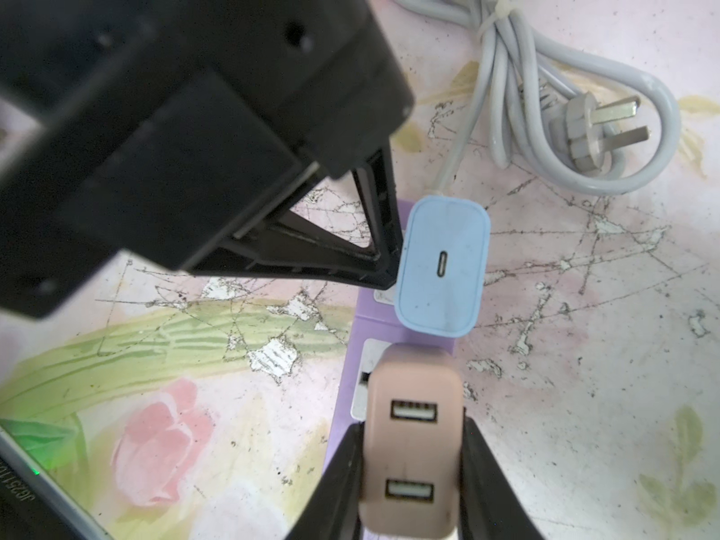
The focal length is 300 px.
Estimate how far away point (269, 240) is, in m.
0.088
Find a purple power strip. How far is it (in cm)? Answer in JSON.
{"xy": [375, 321], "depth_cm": 14.2}
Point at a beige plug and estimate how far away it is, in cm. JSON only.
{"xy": [411, 447], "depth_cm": 7.9}
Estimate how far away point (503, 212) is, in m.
0.174
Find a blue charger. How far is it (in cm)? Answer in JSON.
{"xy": [444, 254], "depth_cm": 9.7}
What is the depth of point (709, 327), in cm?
15.7
